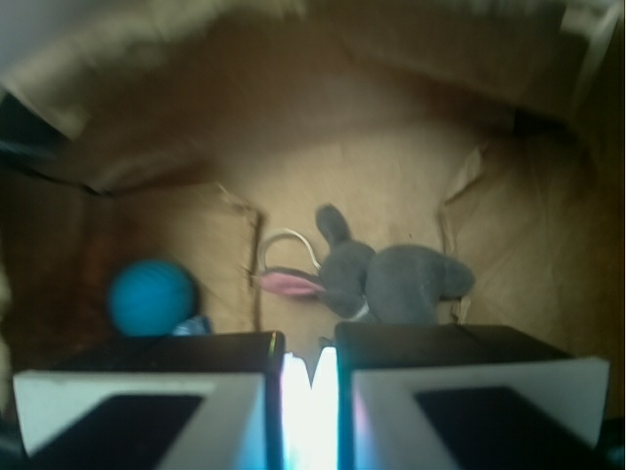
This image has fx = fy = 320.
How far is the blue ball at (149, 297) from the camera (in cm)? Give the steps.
True size ≈ 4.0 cm
Edges: (109, 297), (195, 297)
Size in the image = 195 - 109 = 86 px
Distance = focal length · true size / size in the image = 320 · 4.0 / 86 = 14.9 cm
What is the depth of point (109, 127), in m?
0.135
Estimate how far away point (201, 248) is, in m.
0.178
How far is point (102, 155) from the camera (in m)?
0.150
